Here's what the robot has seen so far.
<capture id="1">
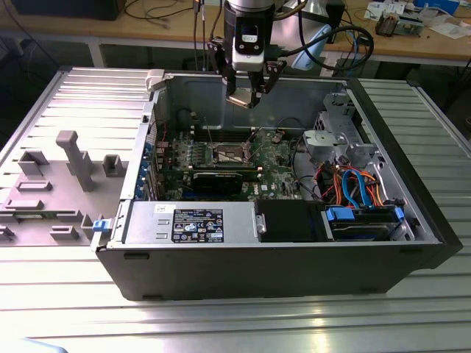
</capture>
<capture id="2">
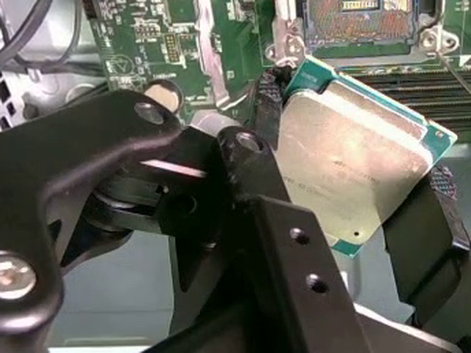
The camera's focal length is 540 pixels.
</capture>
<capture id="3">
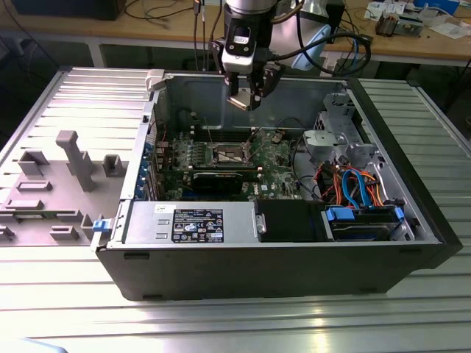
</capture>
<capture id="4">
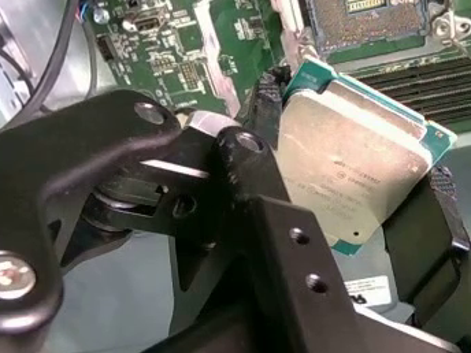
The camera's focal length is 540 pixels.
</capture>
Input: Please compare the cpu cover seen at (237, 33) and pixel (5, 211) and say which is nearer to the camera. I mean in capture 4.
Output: Pixel (5, 211)
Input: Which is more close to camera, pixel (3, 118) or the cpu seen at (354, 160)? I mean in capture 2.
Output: The cpu seen at (354, 160)
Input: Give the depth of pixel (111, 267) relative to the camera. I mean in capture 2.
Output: Approx. 26.4cm
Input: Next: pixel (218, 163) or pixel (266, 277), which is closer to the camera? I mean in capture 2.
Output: Pixel (266, 277)
